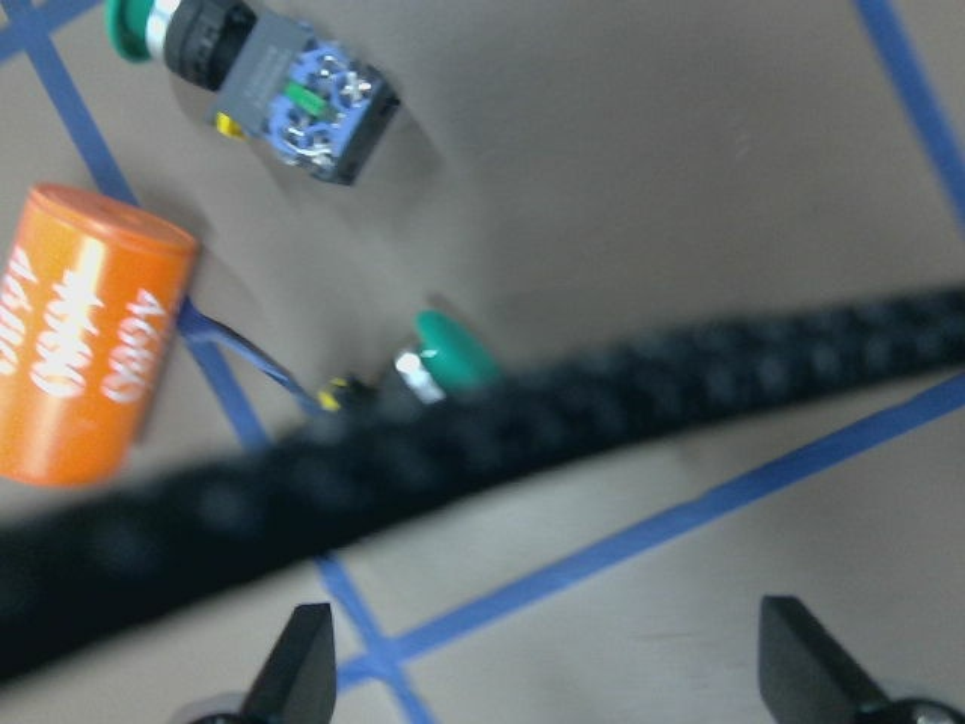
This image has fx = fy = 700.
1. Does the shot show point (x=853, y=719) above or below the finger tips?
below
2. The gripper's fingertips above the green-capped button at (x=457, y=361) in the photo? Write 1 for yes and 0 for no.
0
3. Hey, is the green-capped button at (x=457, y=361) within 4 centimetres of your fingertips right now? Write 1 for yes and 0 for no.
0
